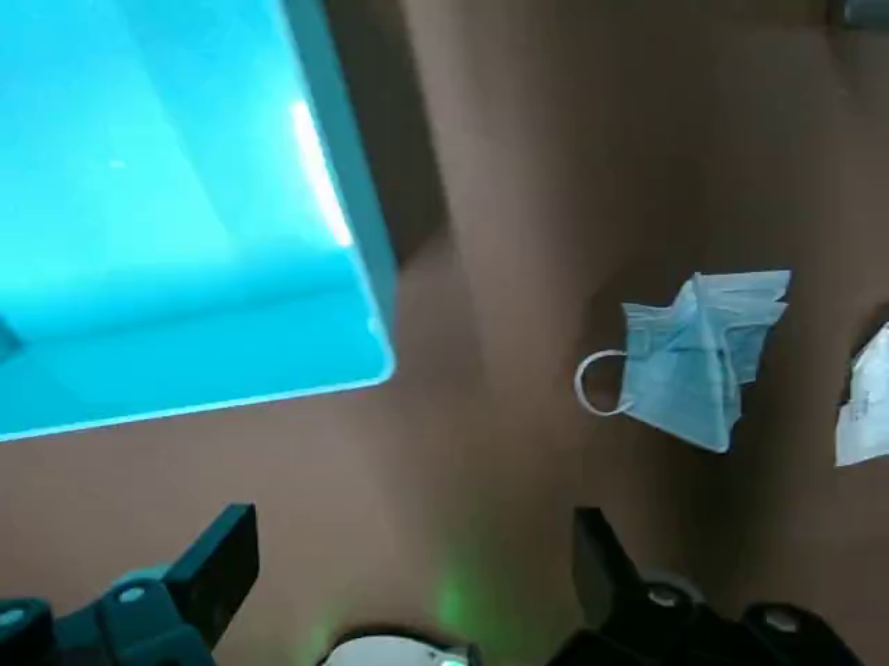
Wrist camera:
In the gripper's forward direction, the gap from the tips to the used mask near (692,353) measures 206mm.
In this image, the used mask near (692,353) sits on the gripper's right.
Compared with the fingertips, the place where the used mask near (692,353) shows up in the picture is higher.
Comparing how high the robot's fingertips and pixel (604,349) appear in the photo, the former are lower.
